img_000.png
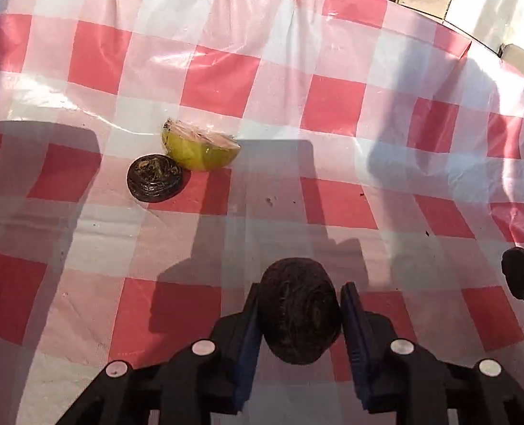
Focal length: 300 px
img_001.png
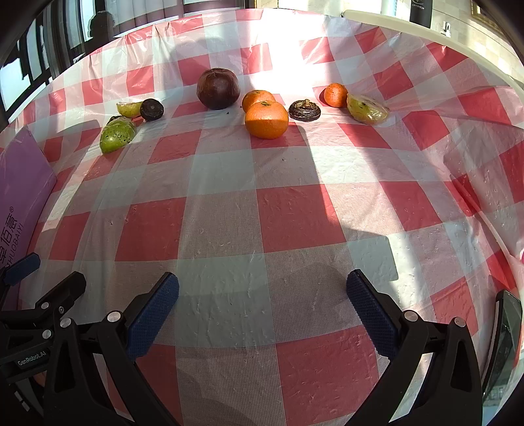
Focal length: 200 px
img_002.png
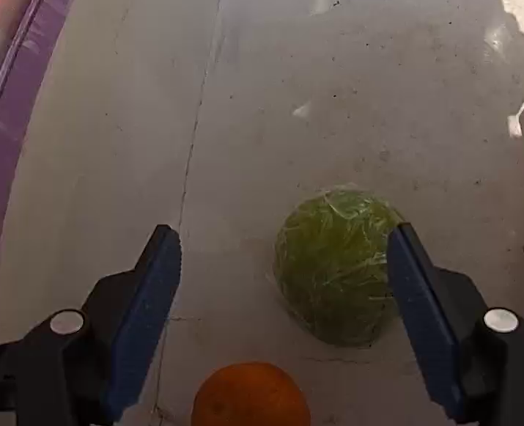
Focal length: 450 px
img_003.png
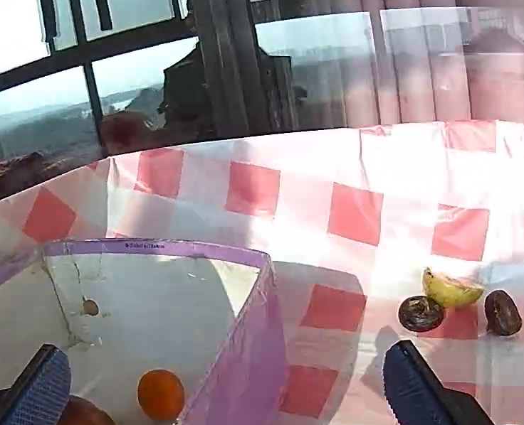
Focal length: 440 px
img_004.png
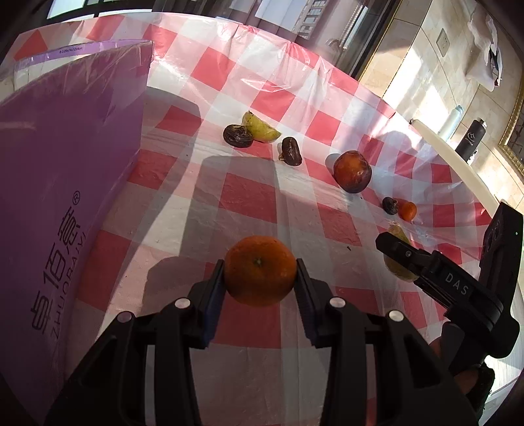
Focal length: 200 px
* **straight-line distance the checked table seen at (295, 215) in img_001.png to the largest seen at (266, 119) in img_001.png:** 10 cm
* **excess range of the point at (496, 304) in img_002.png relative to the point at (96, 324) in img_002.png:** 8 cm
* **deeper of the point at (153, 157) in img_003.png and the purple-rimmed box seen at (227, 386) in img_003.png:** The point at (153, 157) in img_003.png
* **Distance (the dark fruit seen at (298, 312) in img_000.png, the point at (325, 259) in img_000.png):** 9 cm
